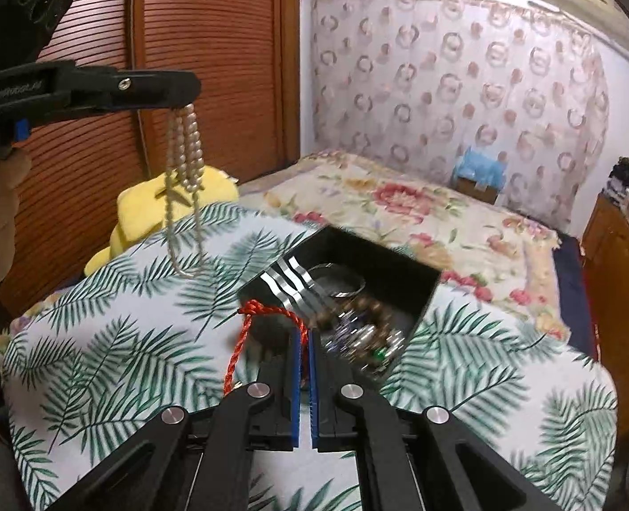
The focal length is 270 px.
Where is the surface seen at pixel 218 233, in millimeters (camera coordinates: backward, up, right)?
(-374, 32, -137)

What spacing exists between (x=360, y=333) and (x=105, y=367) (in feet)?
0.81

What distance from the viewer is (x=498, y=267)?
75.4 centimetres

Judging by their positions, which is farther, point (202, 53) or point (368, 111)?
point (368, 111)

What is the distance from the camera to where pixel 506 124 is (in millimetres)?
1361

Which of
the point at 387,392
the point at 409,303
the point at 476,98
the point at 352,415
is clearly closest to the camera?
the point at 352,415

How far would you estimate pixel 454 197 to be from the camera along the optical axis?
113.7cm

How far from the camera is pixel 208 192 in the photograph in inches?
26.95

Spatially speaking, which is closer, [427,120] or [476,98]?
[476,98]

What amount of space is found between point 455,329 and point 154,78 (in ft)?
0.99

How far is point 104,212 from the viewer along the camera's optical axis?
69.6 centimetres

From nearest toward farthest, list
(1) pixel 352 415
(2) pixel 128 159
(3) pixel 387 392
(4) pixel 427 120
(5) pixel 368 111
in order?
(1) pixel 352 415 < (3) pixel 387 392 < (2) pixel 128 159 < (4) pixel 427 120 < (5) pixel 368 111

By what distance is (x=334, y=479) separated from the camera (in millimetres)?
139

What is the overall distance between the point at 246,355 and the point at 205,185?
1.944 feet

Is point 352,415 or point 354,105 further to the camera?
point 354,105

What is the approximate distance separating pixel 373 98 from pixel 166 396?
6.989 ft

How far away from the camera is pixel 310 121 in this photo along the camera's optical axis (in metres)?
2.14

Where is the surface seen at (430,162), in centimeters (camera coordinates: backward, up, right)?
(-181.3, 69.1, 85.5)

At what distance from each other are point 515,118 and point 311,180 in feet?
4.93

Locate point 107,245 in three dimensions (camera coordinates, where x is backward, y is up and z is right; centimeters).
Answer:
(-74.0, 4.2, -70.4)

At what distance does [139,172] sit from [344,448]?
3.260 feet

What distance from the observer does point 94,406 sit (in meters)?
0.16

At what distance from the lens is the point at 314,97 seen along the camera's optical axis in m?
2.01
